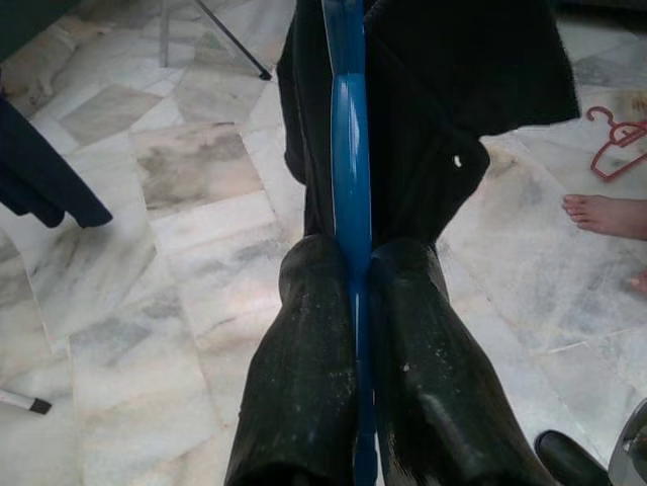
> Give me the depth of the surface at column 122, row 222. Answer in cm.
Its depth is about 102.9 centimeters.
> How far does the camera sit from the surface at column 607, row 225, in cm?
84.0 centimeters or so.
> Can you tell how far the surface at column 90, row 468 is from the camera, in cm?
Maybe 75.0 centimeters.
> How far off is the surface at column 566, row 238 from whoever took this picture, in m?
Looks like 0.852 meters.
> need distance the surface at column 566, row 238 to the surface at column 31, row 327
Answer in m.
1.191 meters or so.
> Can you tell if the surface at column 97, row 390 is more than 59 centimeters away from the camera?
yes
